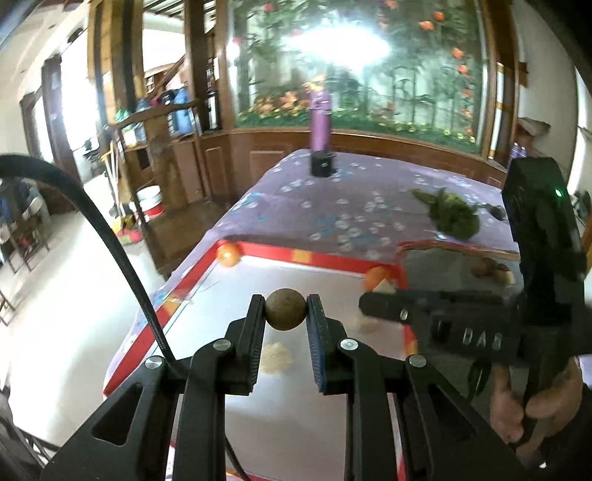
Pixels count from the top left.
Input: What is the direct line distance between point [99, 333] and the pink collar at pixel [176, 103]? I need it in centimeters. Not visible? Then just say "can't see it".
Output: can't see it
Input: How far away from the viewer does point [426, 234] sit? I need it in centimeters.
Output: 36.7 centimeters
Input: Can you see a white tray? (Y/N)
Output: Y
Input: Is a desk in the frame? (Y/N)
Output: Y
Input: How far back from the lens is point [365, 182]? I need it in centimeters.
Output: 55.4 centimeters
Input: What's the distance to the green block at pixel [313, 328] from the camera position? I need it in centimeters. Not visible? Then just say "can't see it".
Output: can't see it
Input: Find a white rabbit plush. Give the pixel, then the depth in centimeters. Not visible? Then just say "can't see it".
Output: can't see it
